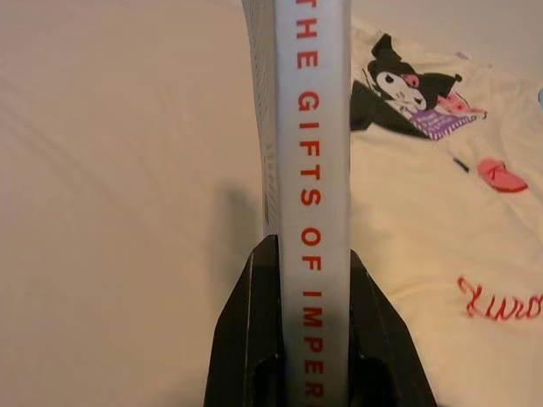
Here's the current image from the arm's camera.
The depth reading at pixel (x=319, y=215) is 64mm.
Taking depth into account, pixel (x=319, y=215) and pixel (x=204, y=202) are 344mm apart.
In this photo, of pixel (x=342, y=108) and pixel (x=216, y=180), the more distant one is pixel (x=216, y=180).
